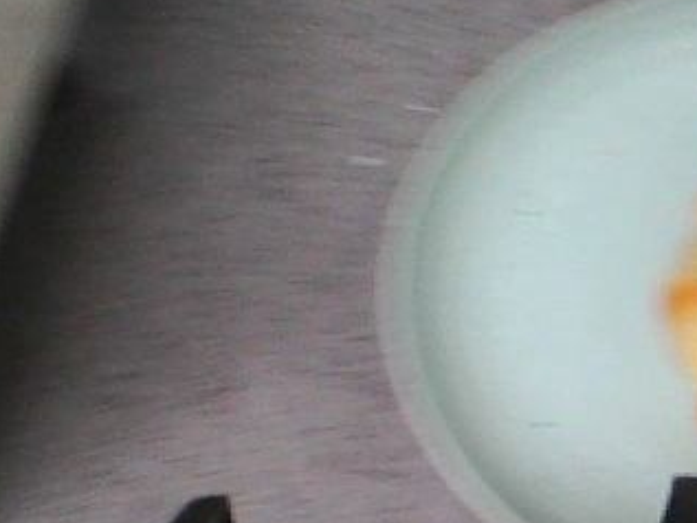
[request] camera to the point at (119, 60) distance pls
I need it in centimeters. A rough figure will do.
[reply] 40 centimeters.
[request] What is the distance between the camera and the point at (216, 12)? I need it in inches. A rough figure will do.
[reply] 16 inches.
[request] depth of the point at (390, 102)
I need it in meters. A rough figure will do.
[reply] 0.37 meters.
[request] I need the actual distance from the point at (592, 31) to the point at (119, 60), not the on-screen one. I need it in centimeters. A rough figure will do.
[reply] 17 centimeters.
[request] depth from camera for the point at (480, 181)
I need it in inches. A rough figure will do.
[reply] 13 inches.
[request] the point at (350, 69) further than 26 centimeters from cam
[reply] Yep.
